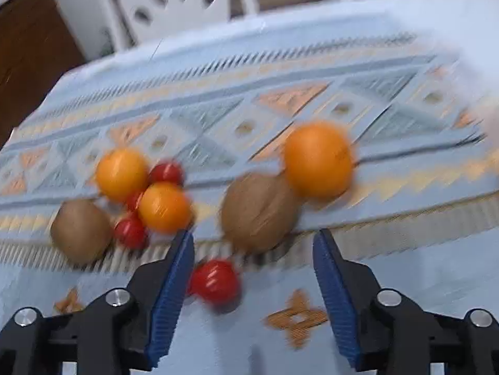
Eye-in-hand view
- If this photo were flipped top-to-bottom, which side of the cherry tomato seen at (215, 280) would the big orange seen at (319, 164) be on: left or right?
1. right 2. left
- 1. right
- If the photo were flipped upside down, which of the cherry tomato seen at (215, 280) or the big orange seen at (319, 164) would end up nearer the top edge?
1. the big orange 2. the cherry tomato
- 2. the cherry tomato
- If this photo were mirrored by mistake, on which side of the small red tomato seen at (166, 172) would the big orange seen at (319, 164) appear, left or right?
1. left 2. right
- 1. left
- Treated as a south-up map, would the cherry tomato seen at (215, 280) lie to the north of the big orange seen at (319, 164)?
1. yes 2. no
- 1. yes
- If a tracker's offset is estimated x minus true x (rightward positive), and it put the estimate on the small orange seen at (122, 169) when the truth was the cherry tomato seen at (215, 280), is the offset positive or negative?
1. negative 2. positive
- 1. negative
